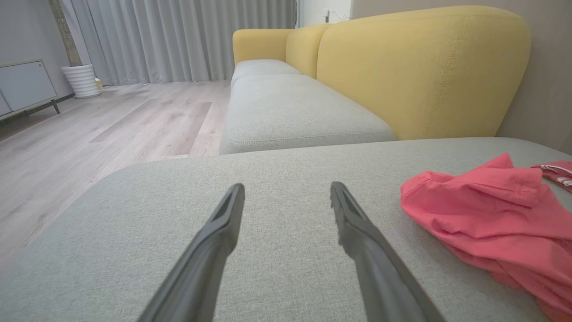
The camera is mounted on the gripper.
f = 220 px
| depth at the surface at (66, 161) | 1.2 m |
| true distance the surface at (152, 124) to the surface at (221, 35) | 2.2 m |
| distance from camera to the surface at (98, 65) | 3.1 m |
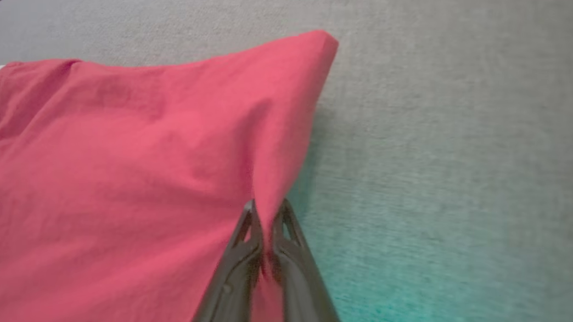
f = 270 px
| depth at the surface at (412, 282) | 0.1 m |
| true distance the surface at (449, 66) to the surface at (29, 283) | 0.2 m |
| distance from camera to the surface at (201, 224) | 0.1 m |
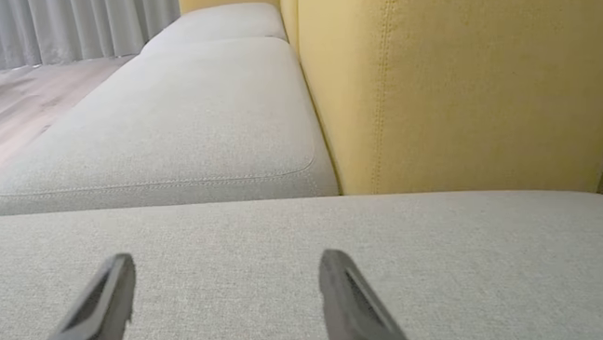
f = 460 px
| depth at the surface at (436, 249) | 0.4 m |
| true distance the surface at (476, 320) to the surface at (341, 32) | 0.5 m |
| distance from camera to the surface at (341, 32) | 0.7 m |
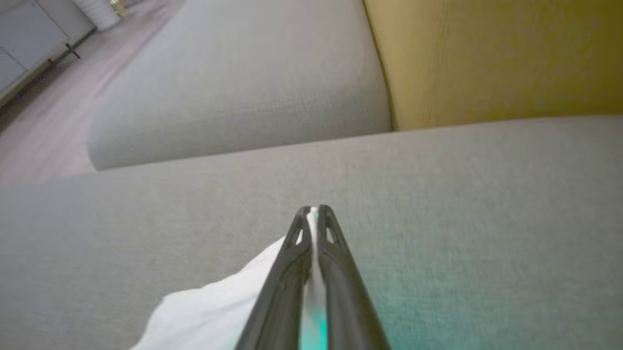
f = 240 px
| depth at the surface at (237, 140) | 0.4 m |
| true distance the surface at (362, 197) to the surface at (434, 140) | 0.1 m |
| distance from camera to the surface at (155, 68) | 0.4 m |
